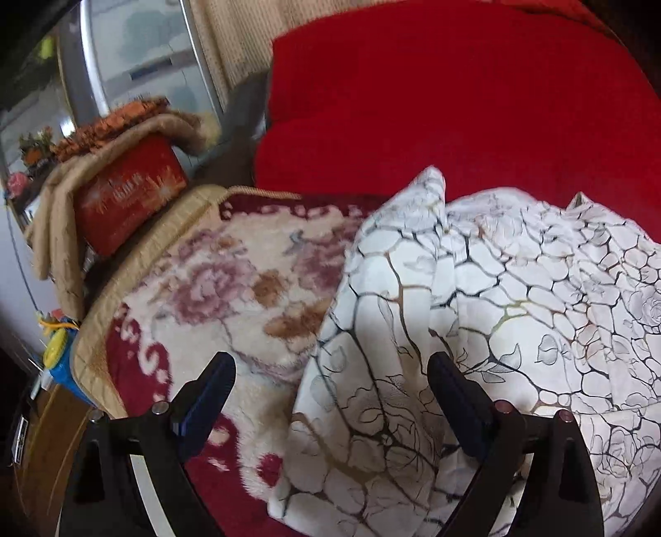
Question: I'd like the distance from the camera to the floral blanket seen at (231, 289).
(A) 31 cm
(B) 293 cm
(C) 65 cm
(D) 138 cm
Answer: A

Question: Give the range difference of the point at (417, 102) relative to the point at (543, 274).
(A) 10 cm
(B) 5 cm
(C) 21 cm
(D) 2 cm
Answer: C

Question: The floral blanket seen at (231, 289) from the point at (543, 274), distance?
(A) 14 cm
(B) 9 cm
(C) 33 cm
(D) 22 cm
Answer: C

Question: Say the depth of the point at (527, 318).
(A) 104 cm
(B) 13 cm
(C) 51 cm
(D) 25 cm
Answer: B

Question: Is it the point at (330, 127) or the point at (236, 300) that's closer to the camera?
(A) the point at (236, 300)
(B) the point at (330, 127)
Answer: A

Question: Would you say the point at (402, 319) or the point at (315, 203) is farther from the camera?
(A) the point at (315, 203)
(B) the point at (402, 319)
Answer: A

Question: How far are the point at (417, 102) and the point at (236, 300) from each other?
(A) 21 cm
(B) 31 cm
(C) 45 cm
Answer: C

